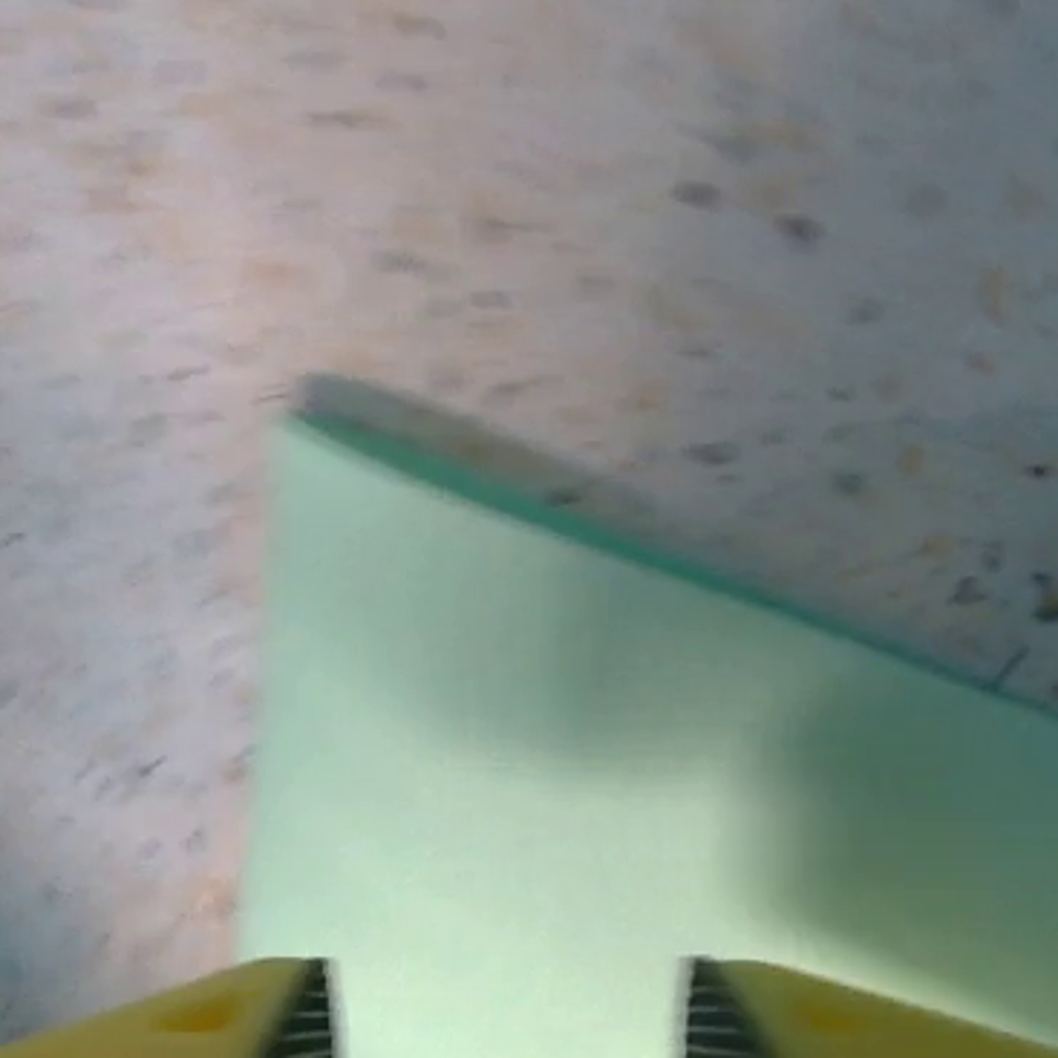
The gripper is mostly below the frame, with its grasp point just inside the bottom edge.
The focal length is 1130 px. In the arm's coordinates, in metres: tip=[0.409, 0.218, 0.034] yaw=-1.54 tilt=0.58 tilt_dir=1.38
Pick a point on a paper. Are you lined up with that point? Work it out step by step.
Paper: pixel (563, 768)
Spot straight below the gripper: (630, 885)
Error right in the picture ≈ -0.008 m
Error up in the picture ≈ 0.010 m
Picture right, in the arm's axes = (cos(yaw), sin(yaw)) = (cos(-1.54), sin(-1.54)) = (0.031, -1.000)
Picture up, in the arm's axes = (-sin(yaw), cos(yaw)) = (1.000, 0.031)
Move = error right × picture right + error up × picture up = -0.008 × (0.031, -1.000) + 0.010 × (1.000, 0.031) = (0.010, 0.008) m
Target = tip + move = (0.409, 0.218) + (0.010, 0.008) = (0.419, 0.226) m
Distance to move = √(0.010² + 0.008²) = 0.013 m
Lined up (within 0.02 m)? 0.013 < 0.02, so yes
